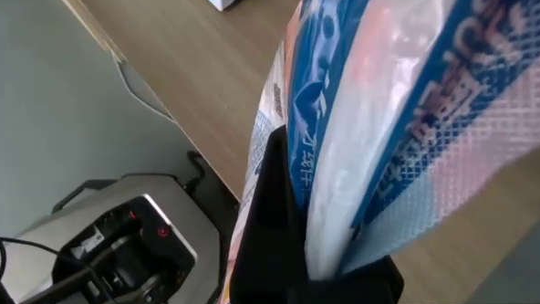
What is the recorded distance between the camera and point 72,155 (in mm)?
1128

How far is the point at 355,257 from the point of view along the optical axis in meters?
0.067

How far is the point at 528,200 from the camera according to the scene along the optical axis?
377 millimetres

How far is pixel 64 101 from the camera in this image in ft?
3.937

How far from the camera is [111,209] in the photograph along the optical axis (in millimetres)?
891

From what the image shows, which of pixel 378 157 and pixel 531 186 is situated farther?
pixel 531 186

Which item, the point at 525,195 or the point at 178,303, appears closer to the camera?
the point at 525,195

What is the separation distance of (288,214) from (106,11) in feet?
1.751

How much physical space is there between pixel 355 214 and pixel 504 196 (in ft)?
1.395

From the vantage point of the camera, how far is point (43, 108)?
119.6cm

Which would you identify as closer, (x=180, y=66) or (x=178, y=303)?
(x=180, y=66)

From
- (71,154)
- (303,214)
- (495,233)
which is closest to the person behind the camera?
(303,214)

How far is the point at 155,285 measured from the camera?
2.768 ft

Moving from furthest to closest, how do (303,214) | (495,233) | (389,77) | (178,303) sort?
(178,303) → (495,233) → (303,214) → (389,77)

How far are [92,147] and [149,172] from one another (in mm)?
259

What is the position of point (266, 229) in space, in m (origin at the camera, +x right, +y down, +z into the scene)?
(-0.001, 0.020, 0.077)

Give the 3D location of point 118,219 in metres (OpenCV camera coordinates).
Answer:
(-0.455, 0.203, 0.881)

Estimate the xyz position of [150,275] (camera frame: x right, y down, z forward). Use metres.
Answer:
(-0.347, 0.357, 0.850)

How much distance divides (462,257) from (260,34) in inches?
15.58

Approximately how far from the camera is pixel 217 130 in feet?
1.255

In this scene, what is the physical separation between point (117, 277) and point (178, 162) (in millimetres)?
433

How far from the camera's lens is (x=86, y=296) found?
767mm

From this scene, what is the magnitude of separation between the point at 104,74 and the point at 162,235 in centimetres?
77.5
